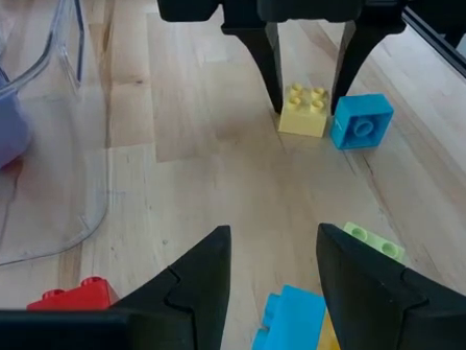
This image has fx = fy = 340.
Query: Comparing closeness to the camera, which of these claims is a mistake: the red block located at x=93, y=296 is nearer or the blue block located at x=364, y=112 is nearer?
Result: The blue block is nearer.
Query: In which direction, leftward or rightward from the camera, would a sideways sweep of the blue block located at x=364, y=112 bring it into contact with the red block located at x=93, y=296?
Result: Leftward.
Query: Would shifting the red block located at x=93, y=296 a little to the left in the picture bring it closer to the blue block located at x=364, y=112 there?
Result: No.
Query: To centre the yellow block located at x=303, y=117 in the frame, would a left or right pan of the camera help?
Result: Right.
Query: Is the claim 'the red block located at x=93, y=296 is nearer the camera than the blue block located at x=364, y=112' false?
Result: No.
